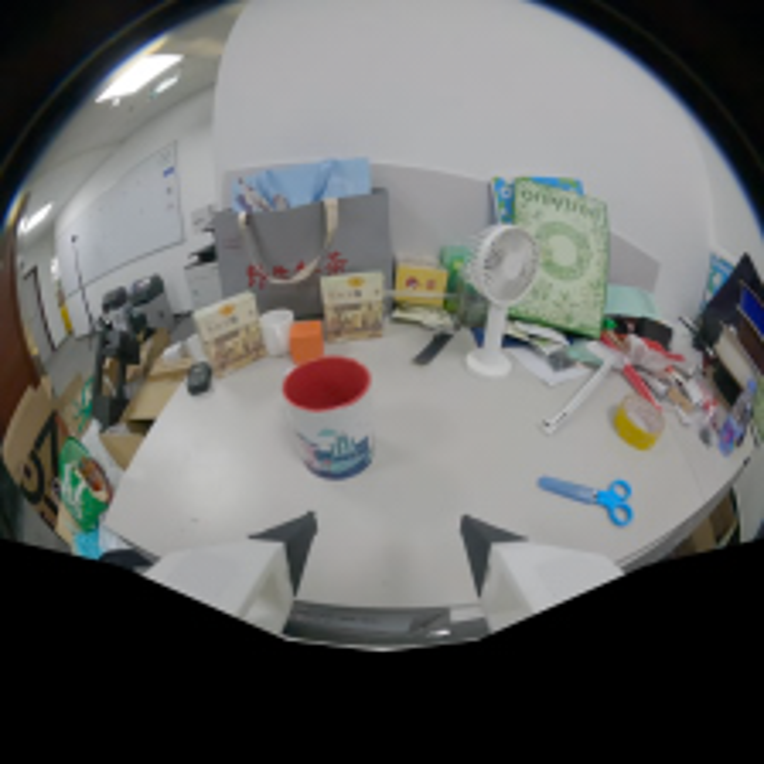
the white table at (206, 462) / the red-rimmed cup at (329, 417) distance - 18.9 cm
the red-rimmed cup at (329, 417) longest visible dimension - 12.2 cm
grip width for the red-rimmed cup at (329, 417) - 6.8 cm
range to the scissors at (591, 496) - 23.7 cm
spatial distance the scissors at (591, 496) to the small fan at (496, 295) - 26.7 cm
